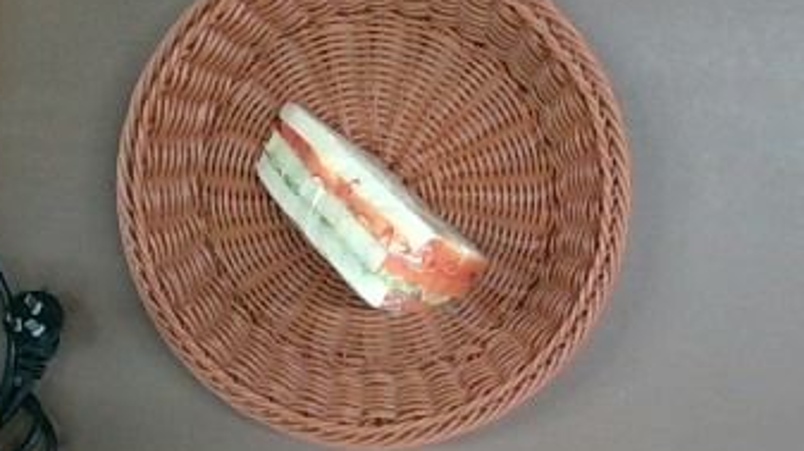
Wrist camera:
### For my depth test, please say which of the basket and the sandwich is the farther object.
basket

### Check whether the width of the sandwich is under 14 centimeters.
Yes.

